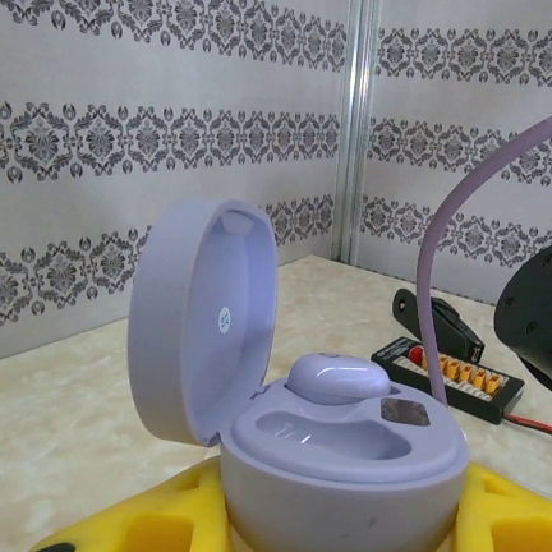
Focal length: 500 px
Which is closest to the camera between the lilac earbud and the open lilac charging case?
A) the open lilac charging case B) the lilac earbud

A)

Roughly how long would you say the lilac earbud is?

2.0 centimeters

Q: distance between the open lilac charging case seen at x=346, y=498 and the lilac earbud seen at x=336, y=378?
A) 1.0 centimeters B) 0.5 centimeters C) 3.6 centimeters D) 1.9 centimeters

C)

